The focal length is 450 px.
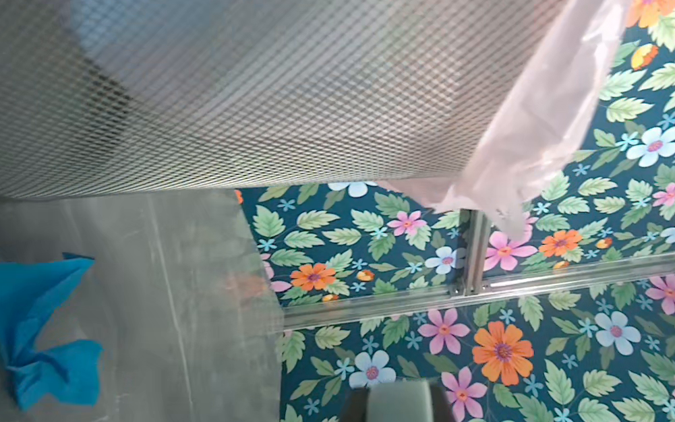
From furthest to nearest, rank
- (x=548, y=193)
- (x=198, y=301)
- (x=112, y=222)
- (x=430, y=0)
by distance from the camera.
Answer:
(x=548, y=193) → (x=198, y=301) → (x=112, y=222) → (x=430, y=0)

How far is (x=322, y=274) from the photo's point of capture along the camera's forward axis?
91.0cm

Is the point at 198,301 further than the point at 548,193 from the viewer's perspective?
No

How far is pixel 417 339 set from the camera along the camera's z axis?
3.096ft

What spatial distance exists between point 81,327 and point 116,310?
0.043 metres

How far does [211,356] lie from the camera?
1.796 feet

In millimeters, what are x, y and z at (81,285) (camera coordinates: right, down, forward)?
(-161, 42, 325)

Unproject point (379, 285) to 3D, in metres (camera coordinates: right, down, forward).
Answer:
(0.093, 0.140, 0.958)

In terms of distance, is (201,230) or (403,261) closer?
(201,230)

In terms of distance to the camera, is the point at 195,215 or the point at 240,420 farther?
the point at 240,420

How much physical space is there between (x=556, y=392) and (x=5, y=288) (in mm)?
874

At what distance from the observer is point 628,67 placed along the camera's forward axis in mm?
575

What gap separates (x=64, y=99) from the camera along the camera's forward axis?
0.641 feet

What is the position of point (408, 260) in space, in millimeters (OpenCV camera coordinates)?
(145, 88, 902)

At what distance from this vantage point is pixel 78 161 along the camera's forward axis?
8.93 inches

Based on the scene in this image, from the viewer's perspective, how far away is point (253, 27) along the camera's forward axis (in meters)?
0.165

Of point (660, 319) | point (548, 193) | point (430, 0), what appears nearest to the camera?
point (430, 0)

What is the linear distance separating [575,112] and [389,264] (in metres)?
0.762

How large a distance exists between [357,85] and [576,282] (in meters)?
0.945

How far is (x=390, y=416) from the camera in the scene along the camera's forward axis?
76 mm

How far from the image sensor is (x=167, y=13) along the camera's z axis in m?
0.170

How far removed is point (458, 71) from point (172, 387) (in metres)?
0.390

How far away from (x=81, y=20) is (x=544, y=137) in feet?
0.593
